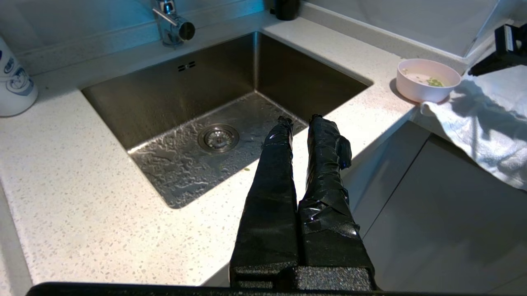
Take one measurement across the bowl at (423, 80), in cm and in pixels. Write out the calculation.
Real size ≈ 12.0 cm
Edges: (396, 76), (455, 86)
Size in pixels = sqrt((455 - 396)^2 + (86 - 76)^2) = 60 px
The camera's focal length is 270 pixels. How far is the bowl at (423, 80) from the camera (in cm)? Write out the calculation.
Depth = focal length * real size / size in pixels = 270 * 12.0 / 60 = 54.0 cm
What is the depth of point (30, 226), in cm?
32.4
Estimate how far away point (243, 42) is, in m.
0.769
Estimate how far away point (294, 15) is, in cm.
81.5
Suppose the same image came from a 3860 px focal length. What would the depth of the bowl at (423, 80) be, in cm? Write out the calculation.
Depth = focal length * real size / size in pixels = 3860 * 12.0 / 60 = 772.0 cm
